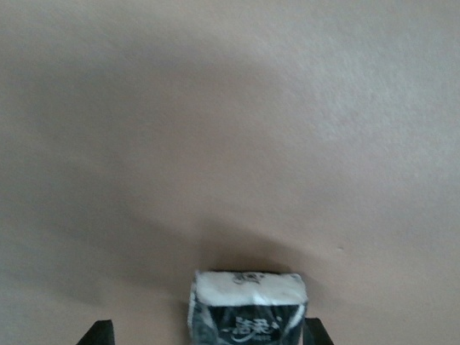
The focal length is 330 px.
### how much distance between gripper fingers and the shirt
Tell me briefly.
I'd need a view that shows the shirt, and this one doesn't.

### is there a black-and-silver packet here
yes

